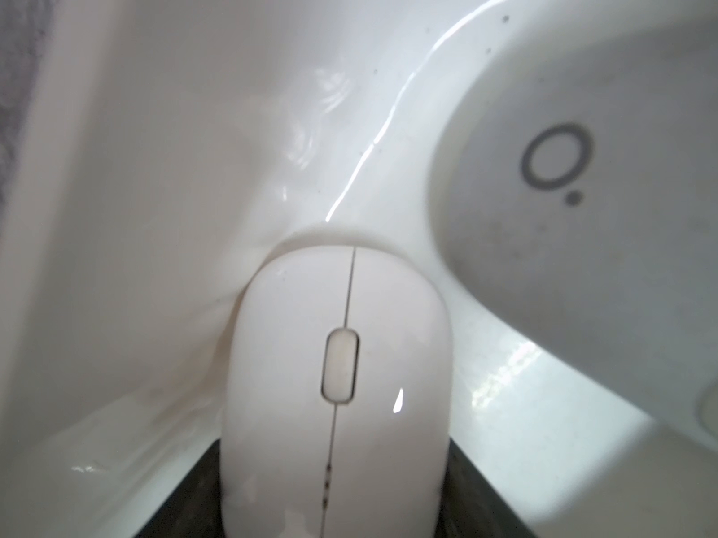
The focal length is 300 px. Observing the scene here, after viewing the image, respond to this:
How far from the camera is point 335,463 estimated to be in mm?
65

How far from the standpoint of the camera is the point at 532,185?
0.073 metres

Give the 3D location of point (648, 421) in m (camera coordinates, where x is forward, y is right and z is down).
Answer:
(0.087, 0.076, 0.038)

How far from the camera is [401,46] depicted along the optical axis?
0.218ft

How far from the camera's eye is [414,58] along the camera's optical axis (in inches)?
2.64

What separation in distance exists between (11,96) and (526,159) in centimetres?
14.6

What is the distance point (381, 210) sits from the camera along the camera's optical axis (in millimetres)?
76

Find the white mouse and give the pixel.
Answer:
(340, 373)

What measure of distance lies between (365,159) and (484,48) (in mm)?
31

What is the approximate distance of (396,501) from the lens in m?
0.066

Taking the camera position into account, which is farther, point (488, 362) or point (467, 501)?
point (488, 362)

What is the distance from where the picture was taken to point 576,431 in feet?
0.294

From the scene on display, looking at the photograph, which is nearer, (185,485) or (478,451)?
(185,485)

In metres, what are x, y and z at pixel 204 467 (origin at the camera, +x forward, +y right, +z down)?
(0.064, -0.035, 0.042)

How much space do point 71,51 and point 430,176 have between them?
106 mm

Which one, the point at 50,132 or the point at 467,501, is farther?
the point at 50,132

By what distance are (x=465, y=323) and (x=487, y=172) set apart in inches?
1.44

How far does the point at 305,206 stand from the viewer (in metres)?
0.077
